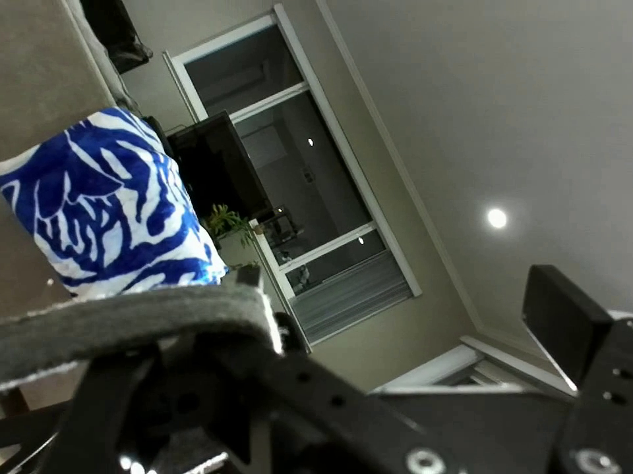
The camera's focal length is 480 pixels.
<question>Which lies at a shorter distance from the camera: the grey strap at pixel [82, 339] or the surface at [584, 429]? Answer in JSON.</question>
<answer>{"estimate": "surface at [584, 429]"}</answer>
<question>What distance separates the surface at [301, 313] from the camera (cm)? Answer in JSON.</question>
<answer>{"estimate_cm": 440.1}</answer>
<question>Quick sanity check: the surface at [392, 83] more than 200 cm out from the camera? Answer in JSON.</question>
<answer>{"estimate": true}</answer>
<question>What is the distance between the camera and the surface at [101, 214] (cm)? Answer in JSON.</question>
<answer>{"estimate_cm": 134.9}</answer>
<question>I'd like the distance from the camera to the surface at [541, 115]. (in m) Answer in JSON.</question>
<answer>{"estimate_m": 2.352}</answer>
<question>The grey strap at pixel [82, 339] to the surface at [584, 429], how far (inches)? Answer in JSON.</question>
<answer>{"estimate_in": 3.8}</answer>
